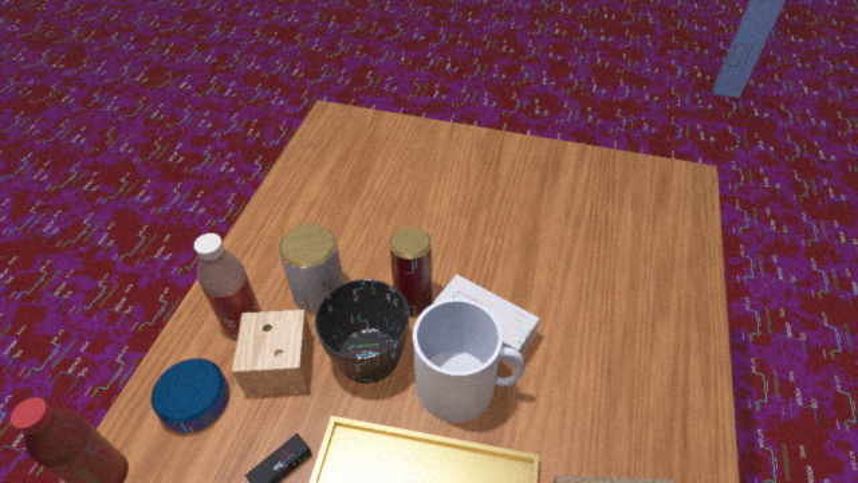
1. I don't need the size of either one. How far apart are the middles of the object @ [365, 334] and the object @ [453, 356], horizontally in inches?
About 4.7 inches
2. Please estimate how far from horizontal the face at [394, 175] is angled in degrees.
About 0°
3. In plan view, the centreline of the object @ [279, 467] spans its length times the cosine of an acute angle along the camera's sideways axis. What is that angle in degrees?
About 43°
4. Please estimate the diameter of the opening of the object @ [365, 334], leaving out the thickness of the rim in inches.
About 4.3 inches
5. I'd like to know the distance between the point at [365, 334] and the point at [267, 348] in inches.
About 5.4 inches
